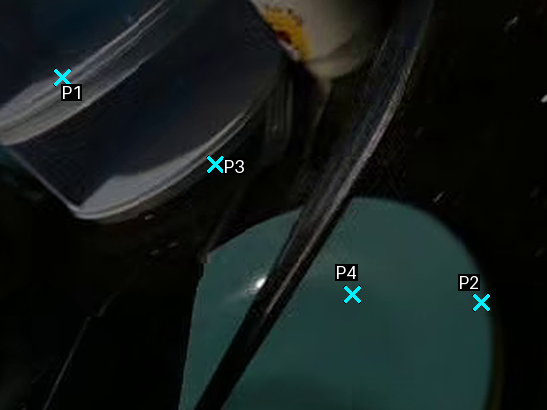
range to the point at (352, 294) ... 0.290 m
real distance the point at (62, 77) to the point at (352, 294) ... 0.301 m
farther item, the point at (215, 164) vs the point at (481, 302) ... the point at (215, 164)
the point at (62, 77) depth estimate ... 0.491 m
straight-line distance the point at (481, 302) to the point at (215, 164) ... 0.317 m
